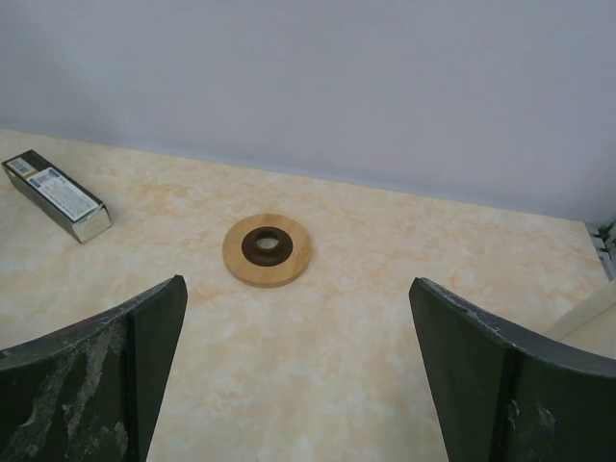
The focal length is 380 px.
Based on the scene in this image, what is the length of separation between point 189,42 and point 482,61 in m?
0.387

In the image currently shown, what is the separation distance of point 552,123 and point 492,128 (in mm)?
76

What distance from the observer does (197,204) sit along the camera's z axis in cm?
57.2

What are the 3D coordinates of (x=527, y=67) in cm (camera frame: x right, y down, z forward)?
(27.3, -20.6, 46.2)

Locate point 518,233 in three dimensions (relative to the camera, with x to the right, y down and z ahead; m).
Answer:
(0.323, -0.001, 0.576)

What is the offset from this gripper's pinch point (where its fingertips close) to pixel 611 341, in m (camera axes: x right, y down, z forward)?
(0.172, 0.039, 0.058)

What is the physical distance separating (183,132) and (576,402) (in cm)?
65.0

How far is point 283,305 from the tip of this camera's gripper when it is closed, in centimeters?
32.8

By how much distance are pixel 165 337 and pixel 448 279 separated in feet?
1.490

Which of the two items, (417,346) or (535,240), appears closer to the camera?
(417,346)

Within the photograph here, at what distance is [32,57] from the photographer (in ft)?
1.865

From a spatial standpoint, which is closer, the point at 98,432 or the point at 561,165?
the point at 98,432

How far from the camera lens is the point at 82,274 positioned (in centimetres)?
48.0

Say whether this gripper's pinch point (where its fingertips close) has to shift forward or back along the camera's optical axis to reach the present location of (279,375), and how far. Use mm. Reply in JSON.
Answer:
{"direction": "forward", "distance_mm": 263}

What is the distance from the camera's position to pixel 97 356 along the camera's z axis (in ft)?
0.277

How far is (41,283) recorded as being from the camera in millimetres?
468

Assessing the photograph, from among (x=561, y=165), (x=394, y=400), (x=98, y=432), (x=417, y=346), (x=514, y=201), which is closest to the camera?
(x=98, y=432)

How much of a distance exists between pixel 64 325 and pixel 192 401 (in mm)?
182

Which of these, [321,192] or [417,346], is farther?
[321,192]

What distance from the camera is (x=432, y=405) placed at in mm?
401

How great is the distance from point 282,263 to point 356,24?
0.312 metres

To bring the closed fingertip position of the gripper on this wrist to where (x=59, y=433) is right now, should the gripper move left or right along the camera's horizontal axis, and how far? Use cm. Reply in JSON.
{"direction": "left", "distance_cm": 4.4}

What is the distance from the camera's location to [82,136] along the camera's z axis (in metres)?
0.660

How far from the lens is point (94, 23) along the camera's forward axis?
0.514 meters

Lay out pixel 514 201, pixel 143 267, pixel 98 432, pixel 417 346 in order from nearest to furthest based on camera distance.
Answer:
pixel 98 432 → pixel 417 346 → pixel 143 267 → pixel 514 201

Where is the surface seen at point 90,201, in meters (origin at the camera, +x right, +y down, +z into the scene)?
(-0.294, -0.044, 0.507)

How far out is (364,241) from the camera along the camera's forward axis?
0.545 metres
